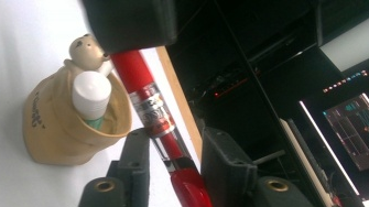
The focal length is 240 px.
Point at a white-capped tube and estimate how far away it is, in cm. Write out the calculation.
Location: (91, 94)
Edge pixels: (91, 71), (91, 120)
Size in pixels = 120 - 71 = 49 px
Actual size: about 3.5 cm
Distance from the camera = focal length * actual size / size in pixels = 240 * 3.5 / 49 = 17.1 cm
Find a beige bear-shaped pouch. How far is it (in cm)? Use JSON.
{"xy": [60, 132], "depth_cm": 18.5}
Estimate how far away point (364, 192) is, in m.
1.287
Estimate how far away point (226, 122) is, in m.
1.986
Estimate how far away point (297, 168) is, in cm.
99.9
